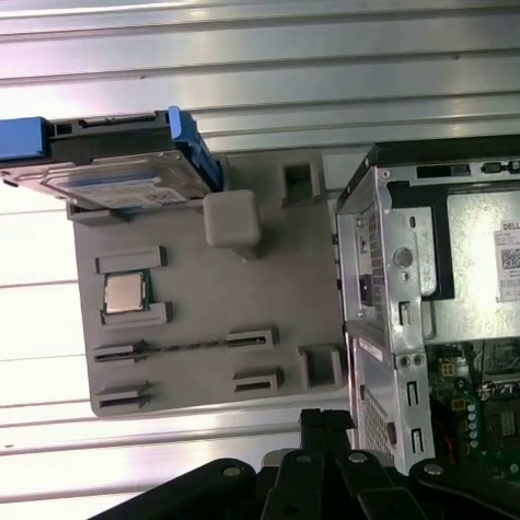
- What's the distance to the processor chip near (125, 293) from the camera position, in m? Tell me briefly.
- From the viewpoint of this photo, the processor chip near (125, 293) is 0.357 metres away.
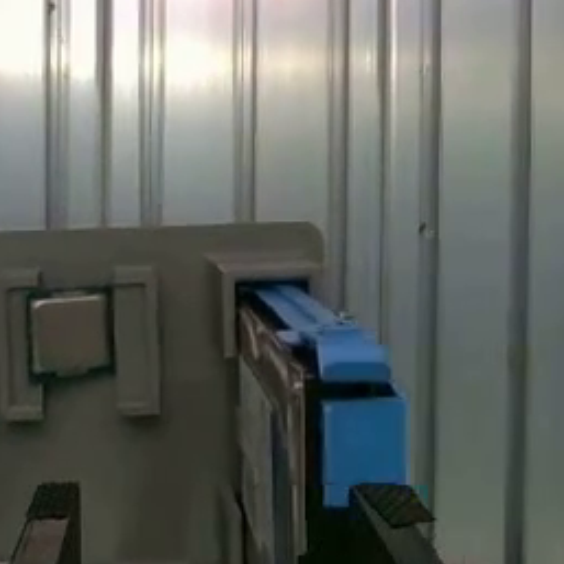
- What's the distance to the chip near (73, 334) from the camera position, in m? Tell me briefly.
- From the viewpoint of this photo, the chip near (73, 334) is 0.352 metres away.
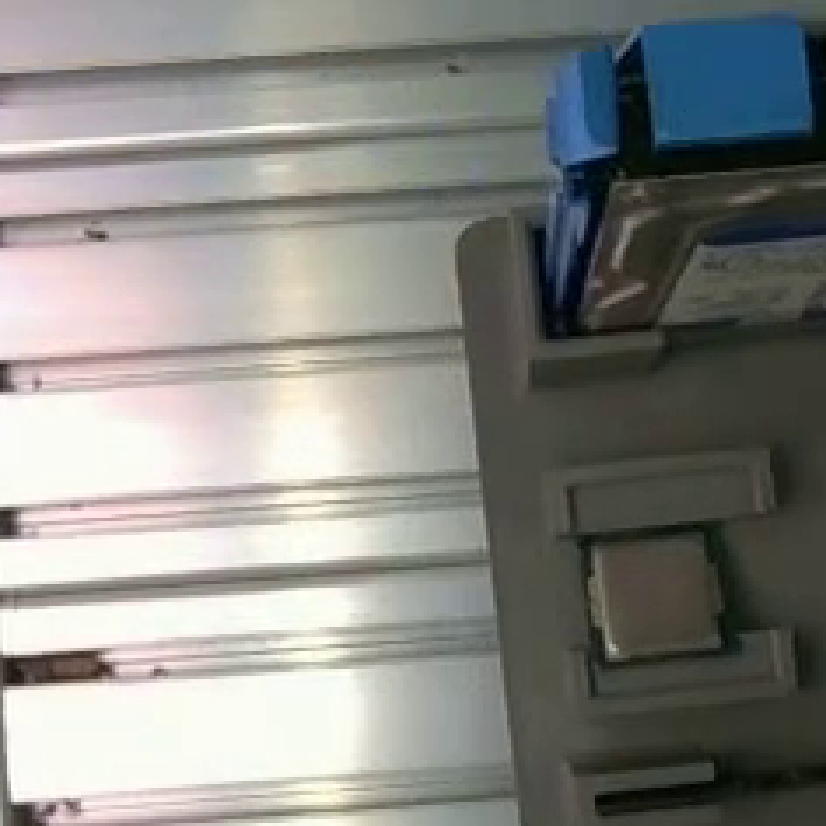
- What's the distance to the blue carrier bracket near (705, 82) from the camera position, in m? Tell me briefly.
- From the viewpoint of this photo, the blue carrier bracket near (705, 82) is 0.222 metres away.
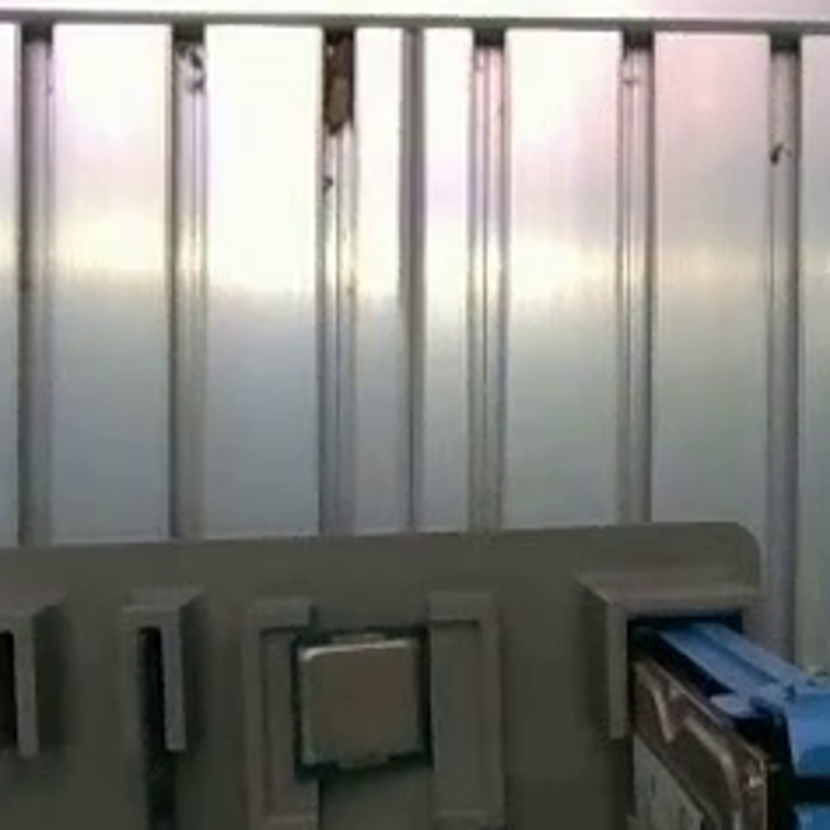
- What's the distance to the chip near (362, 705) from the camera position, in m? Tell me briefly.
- From the viewpoint of this photo, the chip near (362, 705) is 0.353 metres away.
